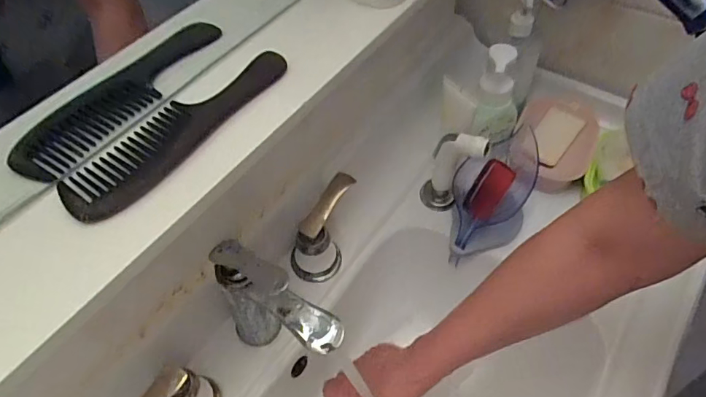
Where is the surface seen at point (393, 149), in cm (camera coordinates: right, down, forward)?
(6.1, -7.4, 74.1)

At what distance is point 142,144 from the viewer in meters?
0.350

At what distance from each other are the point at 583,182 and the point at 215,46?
497 mm

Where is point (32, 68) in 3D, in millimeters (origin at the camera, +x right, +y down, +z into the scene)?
(-490, -199, 752)

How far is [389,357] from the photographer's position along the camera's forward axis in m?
0.543

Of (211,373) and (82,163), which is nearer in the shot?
(82,163)

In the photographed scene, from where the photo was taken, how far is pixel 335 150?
0.626 meters

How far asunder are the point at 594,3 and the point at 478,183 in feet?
0.955

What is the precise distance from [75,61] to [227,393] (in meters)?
0.576

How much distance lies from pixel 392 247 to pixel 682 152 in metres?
0.413

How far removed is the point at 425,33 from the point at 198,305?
1.606ft

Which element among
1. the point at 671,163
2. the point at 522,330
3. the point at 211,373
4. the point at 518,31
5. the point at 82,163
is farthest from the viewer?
the point at 518,31

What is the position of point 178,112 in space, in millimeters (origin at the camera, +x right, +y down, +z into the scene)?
(-131, -65, 369)

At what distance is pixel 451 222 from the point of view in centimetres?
68.0

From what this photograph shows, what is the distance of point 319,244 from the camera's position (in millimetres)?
572

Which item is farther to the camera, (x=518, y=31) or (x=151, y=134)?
(x=518, y=31)

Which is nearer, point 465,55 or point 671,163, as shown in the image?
point 671,163

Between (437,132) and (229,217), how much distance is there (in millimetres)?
405

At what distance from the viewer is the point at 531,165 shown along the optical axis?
65.4 cm

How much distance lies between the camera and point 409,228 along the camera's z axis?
0.679 metres

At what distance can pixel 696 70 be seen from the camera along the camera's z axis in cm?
28.6

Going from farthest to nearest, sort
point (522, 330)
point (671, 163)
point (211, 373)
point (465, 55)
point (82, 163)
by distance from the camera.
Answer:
point (465, 55) → point (211, 373) → point (522, 330) → point (82, 163) → point (671, 163)

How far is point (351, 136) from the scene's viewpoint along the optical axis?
2.150 ft
